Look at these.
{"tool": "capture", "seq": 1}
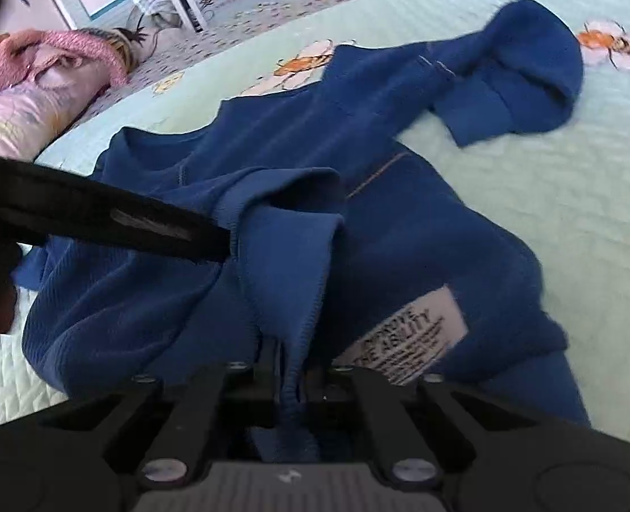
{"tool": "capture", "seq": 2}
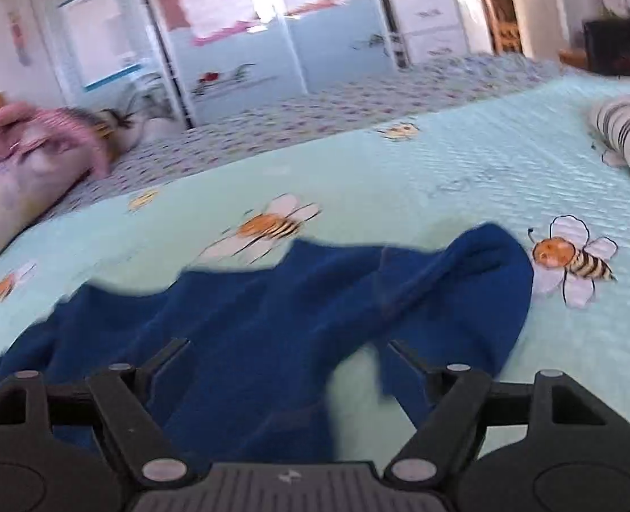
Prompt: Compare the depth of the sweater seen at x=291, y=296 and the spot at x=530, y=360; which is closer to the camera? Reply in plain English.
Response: The spot at x=530, y=360 is closer to the camera.

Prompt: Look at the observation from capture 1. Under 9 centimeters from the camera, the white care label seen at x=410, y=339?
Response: no

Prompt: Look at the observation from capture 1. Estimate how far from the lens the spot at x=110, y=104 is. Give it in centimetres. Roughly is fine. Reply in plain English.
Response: The spot at x=110, y=104 sits about 108 centimeters away.

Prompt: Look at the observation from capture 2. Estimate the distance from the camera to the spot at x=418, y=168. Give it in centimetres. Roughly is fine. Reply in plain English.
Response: I'd say 63 centimeters.

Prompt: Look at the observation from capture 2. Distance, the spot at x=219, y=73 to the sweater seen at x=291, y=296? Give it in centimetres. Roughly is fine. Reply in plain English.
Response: About 221 centimeters apart.

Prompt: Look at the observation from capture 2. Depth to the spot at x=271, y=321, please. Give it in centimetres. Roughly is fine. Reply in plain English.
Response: Estimated at 38 centimeters.

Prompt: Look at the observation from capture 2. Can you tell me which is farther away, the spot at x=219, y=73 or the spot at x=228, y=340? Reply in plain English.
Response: That's the spot at x=219, y=73.

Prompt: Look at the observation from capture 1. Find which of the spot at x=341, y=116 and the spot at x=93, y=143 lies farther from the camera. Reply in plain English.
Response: The spot at x=93, y=143 is farther.

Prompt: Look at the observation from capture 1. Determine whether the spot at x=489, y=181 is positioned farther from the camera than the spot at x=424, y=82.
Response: no

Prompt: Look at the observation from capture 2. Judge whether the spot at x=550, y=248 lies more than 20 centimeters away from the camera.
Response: yes

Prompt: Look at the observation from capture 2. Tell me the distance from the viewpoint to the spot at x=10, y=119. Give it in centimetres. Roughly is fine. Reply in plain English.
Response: Estimated at 101 centimeters.

